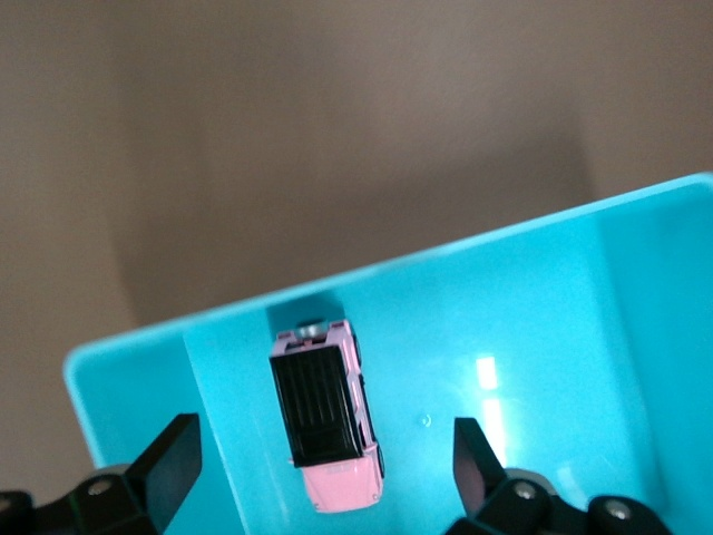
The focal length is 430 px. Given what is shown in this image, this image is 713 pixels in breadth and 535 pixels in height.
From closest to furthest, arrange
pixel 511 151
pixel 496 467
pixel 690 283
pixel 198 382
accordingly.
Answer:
pixel 496 467 → pixel 690 283 → pixel 511 151 → pixel 198 382

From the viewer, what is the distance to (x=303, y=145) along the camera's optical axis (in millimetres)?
294

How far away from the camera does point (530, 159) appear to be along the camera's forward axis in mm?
288

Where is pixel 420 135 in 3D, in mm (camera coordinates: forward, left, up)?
(290, -41, 90)

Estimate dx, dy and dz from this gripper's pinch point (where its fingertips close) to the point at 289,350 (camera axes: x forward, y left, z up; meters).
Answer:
(0.097, 0.031, 0.011)

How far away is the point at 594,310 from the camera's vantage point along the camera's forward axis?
0.953 ft

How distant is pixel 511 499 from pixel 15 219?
363mm

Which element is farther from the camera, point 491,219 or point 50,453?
point 50,453

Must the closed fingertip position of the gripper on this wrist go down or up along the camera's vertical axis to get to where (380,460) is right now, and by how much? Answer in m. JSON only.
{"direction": "down", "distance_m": 0.071}

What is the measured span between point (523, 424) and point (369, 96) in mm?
248

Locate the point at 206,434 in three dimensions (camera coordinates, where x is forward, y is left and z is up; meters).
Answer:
(0.302, 0.108, -0.116)

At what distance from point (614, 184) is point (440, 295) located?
13.8cm

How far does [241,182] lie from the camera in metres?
0.298

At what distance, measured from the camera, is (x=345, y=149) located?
0.960 ft

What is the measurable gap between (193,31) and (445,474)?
0.353 m

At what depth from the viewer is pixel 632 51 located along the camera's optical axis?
0.279 meters

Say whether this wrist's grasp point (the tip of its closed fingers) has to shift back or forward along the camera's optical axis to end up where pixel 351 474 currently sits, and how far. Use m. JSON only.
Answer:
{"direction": "forward", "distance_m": 0.106}

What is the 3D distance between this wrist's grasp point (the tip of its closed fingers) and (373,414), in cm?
14.9

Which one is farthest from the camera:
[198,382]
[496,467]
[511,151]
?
[198,382]

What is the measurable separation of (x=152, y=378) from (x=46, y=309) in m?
0.123

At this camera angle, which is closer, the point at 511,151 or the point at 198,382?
the point at 511,151

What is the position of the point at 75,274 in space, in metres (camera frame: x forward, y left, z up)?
(0.309, 0.206, -0.004)

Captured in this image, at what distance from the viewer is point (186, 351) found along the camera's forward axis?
306mm

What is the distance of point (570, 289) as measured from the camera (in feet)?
0.952

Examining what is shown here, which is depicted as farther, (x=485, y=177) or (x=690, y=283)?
(x=485, y=177)

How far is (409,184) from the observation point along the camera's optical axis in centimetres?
29.3

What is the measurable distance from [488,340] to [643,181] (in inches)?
5.83
